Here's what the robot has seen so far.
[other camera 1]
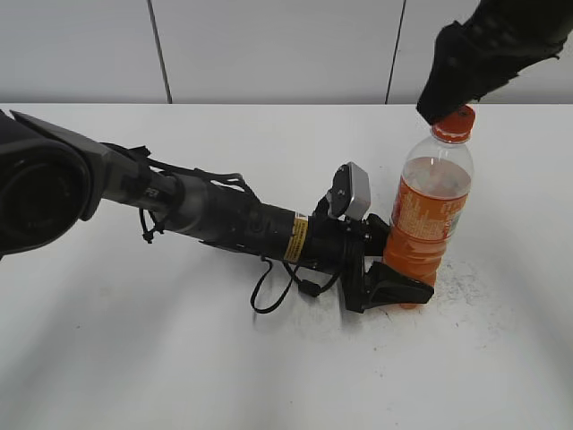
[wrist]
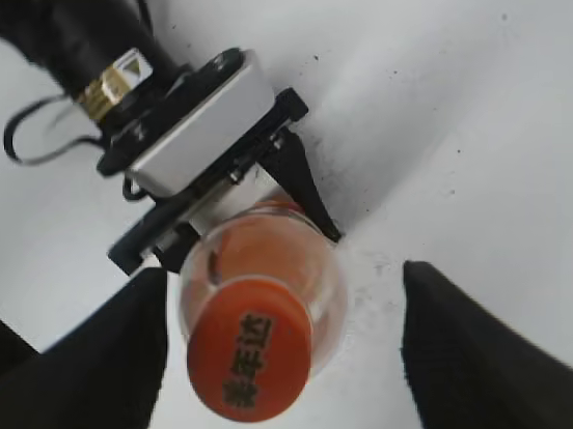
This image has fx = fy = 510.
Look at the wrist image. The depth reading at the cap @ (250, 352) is 0.113 m.
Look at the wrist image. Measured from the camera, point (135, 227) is 0.297 m away.
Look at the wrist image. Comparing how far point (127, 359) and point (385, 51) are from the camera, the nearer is point (127, 359).
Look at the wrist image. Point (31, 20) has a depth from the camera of 0.250 m.
